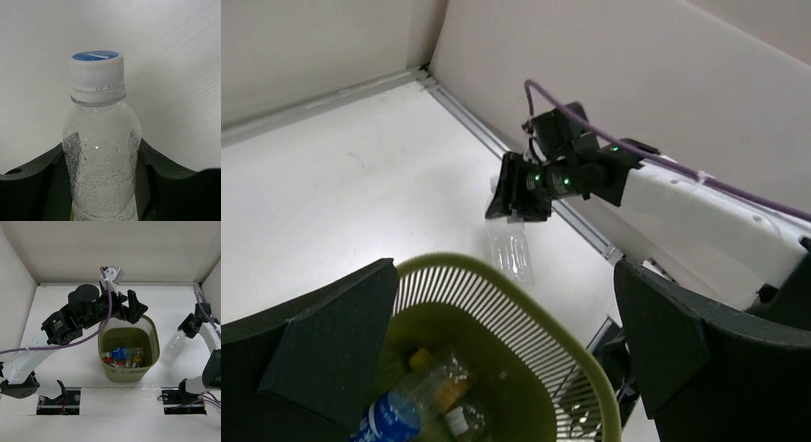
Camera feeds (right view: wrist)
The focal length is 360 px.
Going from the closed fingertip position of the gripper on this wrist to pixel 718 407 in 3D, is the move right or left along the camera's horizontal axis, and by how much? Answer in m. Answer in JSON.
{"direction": "right", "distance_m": 0.047}

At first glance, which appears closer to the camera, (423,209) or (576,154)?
(576,154)

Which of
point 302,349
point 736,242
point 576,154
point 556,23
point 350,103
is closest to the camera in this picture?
point 302,349

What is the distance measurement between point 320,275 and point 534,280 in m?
0.37

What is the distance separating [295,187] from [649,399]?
681 millimetres

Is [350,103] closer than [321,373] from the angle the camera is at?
No

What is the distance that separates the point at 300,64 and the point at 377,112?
0.525 ft

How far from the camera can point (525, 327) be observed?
0.37 metres

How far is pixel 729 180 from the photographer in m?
0.65

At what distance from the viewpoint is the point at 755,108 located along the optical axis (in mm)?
578

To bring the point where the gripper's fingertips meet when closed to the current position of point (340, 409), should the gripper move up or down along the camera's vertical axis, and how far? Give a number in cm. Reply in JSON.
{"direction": "down", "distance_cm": 3.7}

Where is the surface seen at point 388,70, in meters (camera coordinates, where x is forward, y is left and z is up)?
(0.852, 0.308, 0.371)

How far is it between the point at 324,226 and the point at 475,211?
0.903ft

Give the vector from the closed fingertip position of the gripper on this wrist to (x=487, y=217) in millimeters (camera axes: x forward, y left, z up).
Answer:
(477, 48, 31)

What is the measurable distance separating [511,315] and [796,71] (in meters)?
0.55

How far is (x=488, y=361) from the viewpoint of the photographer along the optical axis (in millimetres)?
459

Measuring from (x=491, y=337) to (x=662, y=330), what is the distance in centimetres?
34.7

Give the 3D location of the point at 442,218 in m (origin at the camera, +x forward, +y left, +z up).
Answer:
(0.698, 0.147, 0.014)

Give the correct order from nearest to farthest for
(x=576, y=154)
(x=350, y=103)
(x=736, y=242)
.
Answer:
(x=736, y=242), (x=576, y=154), (x=350, y=103)

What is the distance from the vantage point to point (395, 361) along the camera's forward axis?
52.0 cm

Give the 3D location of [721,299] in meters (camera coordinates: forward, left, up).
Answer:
(0.773, -0.437, -0.159)

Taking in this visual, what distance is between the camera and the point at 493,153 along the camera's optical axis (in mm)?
847

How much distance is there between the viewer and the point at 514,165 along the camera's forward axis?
1.823 feet

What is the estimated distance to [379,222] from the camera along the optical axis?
25.47 inches

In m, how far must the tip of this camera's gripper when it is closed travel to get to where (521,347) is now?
0.28

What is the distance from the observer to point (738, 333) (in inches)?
2.80
